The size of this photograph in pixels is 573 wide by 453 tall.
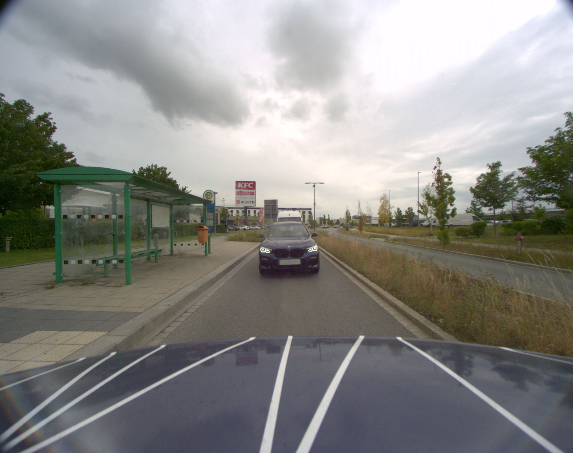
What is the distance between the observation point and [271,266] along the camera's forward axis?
232 inches

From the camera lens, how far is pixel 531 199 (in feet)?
44.8

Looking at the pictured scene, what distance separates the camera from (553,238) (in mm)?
14608

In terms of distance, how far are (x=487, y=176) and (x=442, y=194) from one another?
7822 mm

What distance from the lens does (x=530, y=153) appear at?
13.5 meters

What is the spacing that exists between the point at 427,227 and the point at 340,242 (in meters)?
31.0

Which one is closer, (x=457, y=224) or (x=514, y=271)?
(x=514, y=271)

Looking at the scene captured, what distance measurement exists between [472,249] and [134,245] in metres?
20.2

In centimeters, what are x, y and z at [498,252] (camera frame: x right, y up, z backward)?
(973, -119, -948)

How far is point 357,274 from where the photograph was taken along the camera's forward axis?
6132 millimetres

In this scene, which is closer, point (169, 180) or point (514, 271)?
point (514, 271)

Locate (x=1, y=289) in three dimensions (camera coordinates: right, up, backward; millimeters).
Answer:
(-6274, -1382, -4773)

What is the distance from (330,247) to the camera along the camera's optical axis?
500 inches

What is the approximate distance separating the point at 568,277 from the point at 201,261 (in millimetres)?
12706

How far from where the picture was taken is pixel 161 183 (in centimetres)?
1744

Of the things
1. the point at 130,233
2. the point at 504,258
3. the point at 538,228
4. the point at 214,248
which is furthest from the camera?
the point at 538,228

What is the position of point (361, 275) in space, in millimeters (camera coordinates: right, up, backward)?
(2165, -1419, -6043)

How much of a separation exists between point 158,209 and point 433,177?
1674 cm

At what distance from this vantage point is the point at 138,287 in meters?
5.08

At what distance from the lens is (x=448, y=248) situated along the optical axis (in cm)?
1268

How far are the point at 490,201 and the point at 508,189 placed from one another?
1522 millimetres

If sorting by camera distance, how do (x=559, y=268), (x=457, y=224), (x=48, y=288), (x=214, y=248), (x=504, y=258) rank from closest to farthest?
1. (x=48, y=288)
2. (x=559, y=268)
3. (x=504, y=258)
4. (x=214, y=248)
5. (x=457, y=224)

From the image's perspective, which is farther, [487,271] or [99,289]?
[487,271]
